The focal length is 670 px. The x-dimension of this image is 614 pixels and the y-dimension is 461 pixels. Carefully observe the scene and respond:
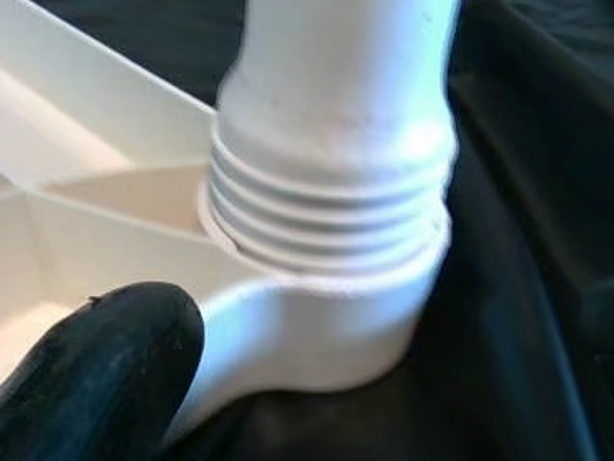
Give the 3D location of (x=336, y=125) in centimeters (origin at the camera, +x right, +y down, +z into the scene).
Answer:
(0.6, -1.9, 12.4)

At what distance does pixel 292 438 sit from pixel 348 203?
0.175 feet

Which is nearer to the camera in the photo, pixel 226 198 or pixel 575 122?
pixel 226 198

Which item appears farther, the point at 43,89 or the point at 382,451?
the point at 43,89

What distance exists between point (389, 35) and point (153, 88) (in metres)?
0.11

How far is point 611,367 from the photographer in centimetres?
9.2

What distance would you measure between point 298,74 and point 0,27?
0.595 feet

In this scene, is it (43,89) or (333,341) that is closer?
(333,341)

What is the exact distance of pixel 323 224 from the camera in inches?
5.21

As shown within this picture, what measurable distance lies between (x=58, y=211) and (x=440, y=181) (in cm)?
8.6

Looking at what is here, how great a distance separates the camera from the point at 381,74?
0.12m

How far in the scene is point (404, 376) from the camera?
0.523 ft

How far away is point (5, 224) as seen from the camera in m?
0.15

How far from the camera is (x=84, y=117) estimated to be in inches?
8.98

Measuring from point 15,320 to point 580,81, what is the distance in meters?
0.20

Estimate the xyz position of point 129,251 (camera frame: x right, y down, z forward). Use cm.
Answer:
(-3.9, 0.5, 14.8)

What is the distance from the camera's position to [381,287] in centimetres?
13.6

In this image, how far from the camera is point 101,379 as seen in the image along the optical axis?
72 millimetres

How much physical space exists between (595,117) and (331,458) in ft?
0.51

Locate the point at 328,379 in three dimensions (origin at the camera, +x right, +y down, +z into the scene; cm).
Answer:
(0.5, 3.5, 15.3)

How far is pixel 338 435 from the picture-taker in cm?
14.5
